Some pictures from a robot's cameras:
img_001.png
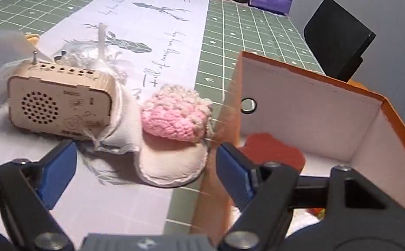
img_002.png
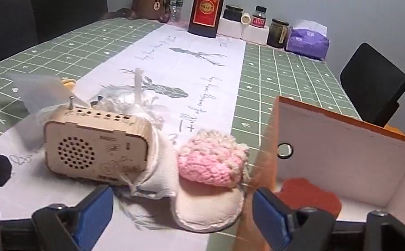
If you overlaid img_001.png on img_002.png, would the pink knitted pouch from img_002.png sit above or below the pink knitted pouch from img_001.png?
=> Below.
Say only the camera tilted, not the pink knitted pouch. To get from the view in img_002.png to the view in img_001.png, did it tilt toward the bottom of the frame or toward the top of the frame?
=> Toward the bottom of the frame.
